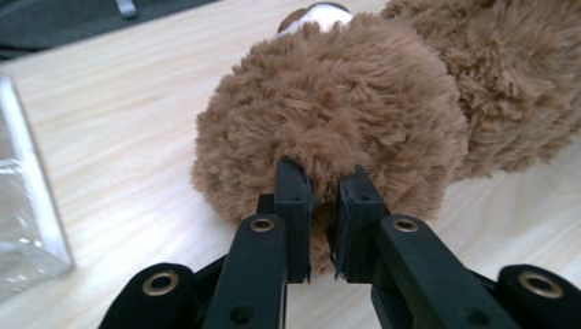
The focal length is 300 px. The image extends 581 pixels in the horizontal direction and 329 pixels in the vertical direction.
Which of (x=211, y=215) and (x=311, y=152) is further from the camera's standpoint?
(x=211, y=215)

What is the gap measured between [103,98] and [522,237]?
34.3cm

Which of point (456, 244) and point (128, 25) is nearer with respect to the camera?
point (456, 244)

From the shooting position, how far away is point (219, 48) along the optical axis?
299 millimetres

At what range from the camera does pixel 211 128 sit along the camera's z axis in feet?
0.465

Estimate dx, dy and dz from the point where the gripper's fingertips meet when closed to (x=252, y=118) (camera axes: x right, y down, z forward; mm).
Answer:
(-24, -26, 4)

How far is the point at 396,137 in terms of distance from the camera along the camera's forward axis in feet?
0.334

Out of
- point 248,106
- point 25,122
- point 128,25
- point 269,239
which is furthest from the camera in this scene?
point 128,25

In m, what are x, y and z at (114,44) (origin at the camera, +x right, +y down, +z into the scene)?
(-0.179, -0.122, 0.299)

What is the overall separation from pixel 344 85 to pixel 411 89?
0.075 feet

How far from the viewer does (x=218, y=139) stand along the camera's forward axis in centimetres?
13.8

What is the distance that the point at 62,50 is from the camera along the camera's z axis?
0.963 feet

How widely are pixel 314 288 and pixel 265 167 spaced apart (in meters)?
0.101

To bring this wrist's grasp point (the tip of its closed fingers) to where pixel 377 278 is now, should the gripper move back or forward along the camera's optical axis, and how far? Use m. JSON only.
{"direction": "back", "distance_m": 0.037}

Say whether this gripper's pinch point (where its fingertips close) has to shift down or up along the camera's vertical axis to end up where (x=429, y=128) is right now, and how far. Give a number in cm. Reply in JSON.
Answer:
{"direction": "up", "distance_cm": 2.0}

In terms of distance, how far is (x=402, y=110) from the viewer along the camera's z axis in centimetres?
10.1

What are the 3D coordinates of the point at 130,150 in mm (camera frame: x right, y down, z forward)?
(-124, -12, 230)

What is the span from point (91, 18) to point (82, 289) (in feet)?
5.375

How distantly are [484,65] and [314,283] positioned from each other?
0.497ft

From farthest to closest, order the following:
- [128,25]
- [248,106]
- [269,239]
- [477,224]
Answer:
[128,25]
[477,224]
[248,106]
[269,239]

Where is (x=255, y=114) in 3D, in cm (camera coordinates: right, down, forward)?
(-1.4, -2.0, 11.6)

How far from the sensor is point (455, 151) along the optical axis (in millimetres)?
109

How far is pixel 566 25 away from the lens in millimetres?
124

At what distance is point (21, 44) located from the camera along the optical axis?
1268 millimetres

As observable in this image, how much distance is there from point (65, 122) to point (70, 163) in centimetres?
4.5

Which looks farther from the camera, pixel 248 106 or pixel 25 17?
pixel 25 17

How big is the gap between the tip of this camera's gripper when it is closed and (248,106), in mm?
41
